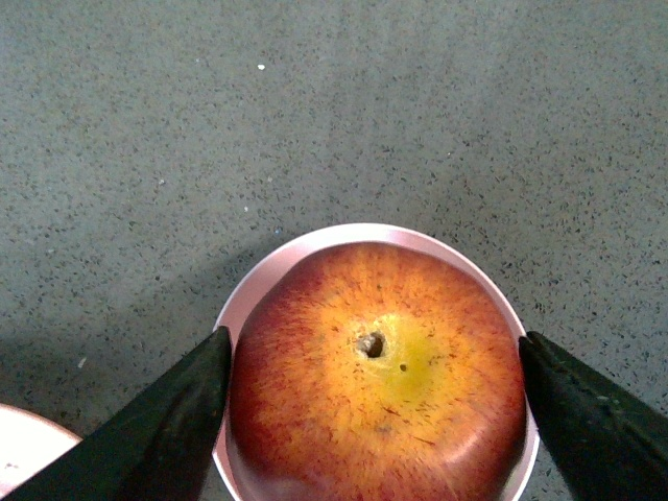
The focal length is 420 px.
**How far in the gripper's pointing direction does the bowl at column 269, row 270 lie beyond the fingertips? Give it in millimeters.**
About 62mm, forward only.

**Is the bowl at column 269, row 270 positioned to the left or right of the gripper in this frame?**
The answer is left.

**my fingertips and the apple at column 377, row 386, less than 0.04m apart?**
Yes

